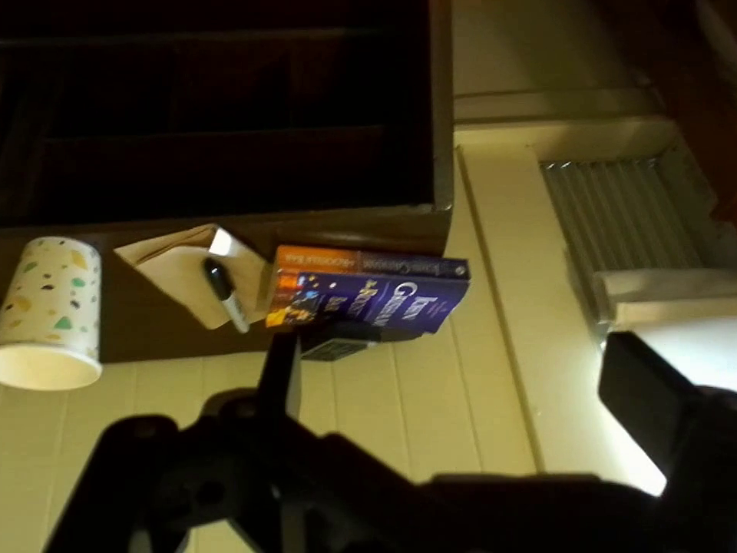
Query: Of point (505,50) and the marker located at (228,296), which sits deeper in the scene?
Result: Point (505,50)
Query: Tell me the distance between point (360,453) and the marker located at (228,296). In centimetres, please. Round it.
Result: 47 centimetres
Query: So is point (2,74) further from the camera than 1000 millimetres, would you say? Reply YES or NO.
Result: NO
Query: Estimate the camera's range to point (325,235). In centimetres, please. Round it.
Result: 51 centimetres
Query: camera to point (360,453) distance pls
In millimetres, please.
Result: 93 millimetres
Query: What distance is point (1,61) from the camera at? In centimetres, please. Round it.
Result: 58 centimetres
